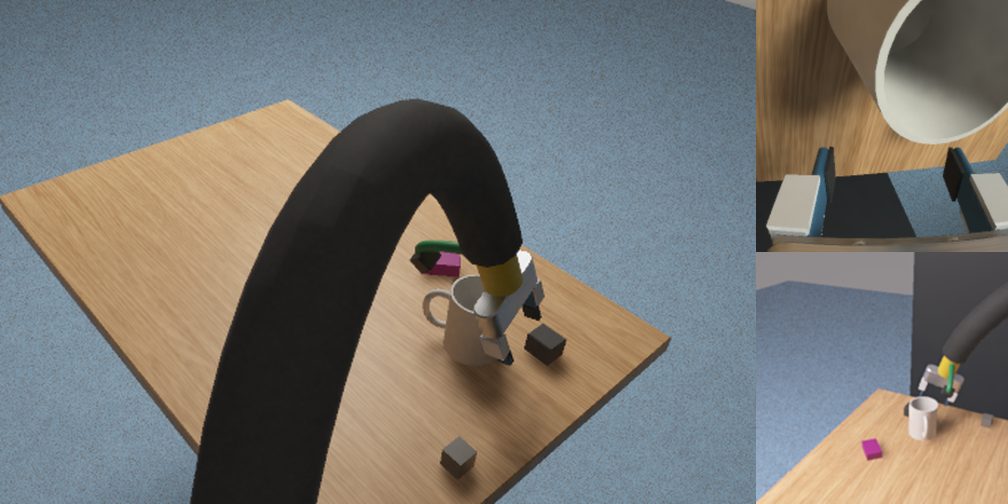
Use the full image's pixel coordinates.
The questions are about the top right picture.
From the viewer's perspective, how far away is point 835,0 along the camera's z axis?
126 millimetres

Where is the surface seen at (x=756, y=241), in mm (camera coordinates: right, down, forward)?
(-266, 245, 458)

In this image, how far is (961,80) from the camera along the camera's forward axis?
14.0cm

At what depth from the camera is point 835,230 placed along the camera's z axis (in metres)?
0.54

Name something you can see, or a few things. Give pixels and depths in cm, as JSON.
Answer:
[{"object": "mug", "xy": [938, 41], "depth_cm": 16.5}]

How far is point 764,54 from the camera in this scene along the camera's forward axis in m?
0.15

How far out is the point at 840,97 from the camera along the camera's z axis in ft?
0.65

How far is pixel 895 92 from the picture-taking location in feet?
0.45

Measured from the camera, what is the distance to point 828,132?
0.710 feet

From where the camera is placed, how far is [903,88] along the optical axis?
0.14 m
